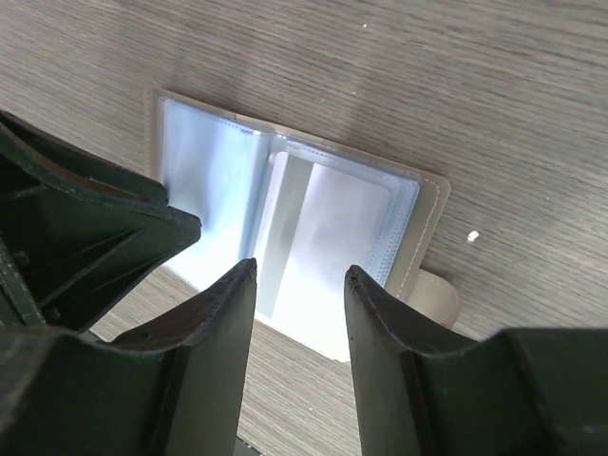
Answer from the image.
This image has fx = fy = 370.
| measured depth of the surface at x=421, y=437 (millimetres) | 61 |
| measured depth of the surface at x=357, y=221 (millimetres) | 162 |
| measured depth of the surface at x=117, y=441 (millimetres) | 48 |
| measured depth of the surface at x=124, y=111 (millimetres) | 209 |
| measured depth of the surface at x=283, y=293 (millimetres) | 186 |
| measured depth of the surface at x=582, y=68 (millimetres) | 124 |
